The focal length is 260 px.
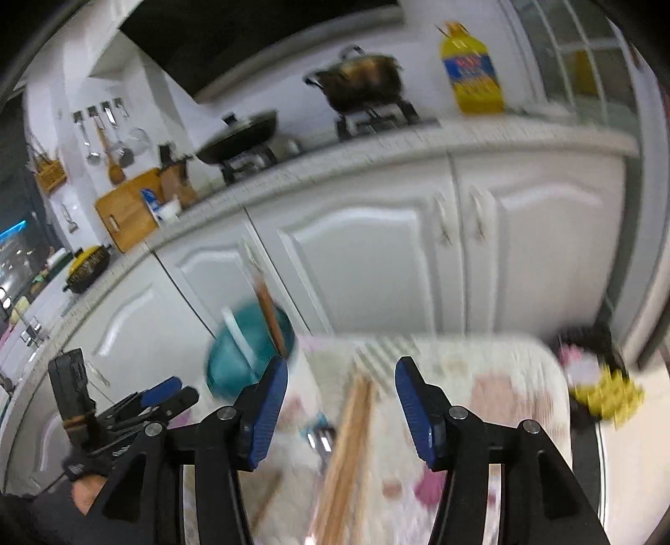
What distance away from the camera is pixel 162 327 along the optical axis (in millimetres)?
729

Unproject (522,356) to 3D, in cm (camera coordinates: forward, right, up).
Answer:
(26.5, 24.0, -7.6)

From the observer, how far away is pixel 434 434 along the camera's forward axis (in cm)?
6.9

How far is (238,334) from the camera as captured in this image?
305mm

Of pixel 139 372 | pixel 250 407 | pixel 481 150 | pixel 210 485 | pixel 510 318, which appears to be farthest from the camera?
pixel 139 372

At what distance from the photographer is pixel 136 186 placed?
32.10 inches

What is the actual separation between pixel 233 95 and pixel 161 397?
1162 mm

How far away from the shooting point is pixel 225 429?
0.07 metres

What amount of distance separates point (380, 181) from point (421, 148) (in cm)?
10.4

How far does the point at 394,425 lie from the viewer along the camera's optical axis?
270 mm

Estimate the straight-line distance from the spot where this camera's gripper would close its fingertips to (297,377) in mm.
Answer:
140

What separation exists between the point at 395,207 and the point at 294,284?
0.33 metres

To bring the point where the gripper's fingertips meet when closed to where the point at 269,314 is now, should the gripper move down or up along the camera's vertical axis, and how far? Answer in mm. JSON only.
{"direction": "up", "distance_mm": 22}

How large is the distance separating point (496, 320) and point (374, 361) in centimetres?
42.2

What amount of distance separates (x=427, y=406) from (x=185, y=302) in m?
0.95

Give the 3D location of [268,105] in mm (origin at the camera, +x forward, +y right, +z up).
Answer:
(820, -282, 788)

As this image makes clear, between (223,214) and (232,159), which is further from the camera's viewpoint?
(232,159)

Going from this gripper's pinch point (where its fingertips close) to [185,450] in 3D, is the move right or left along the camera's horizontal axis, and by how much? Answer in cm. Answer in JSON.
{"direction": "left", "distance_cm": 4.6}

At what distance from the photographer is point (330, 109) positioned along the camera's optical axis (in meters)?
0.80

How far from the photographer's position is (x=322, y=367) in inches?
14.83

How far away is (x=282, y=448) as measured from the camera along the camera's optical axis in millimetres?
286

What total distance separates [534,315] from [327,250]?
1.837ft

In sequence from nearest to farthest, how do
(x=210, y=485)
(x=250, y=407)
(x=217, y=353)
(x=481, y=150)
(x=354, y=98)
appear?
(x=210, y=485) → (x=250, y=407) → (x=217, y=353) → (x=481, y=150) → (x=354, y=98)

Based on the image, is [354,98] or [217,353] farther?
[354,98]

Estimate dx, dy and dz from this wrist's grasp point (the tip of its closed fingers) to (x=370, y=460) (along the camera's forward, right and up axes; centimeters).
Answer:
(11.4, 3.6, -14.4)

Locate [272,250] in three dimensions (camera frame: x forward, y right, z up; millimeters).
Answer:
(601, -156, 112)

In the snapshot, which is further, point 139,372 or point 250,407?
point 139,372
